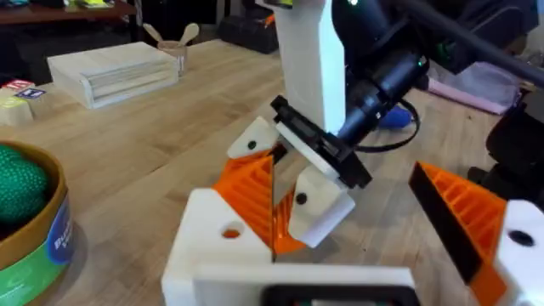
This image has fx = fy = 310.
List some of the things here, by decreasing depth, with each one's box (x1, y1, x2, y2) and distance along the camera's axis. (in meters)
- clear plastic bag: [428, 62, 520, 108], 0.747 m
- wooden spoon: [178, 23, 200, 46], 0.657 m
- small wooden cup: [157, 41, 188, 76], 0.657 m
- wooden spoon: [143, 23, 163, 42], 0.616 m
- blue plastic object: [378, 106, 412, 129], 0.604 m
- white wooden box: [48, 42, 178, 109], 0.524 m
- wooden block: [2, 79, 36, 94], 0.487 m
- wooden block: [15, 88, 52, 119], 0.485 m
- green ball: [0, 146, 48, 225], 0.249 m
- round cardboard container: [0, 141, 67, 305], 0.209 m

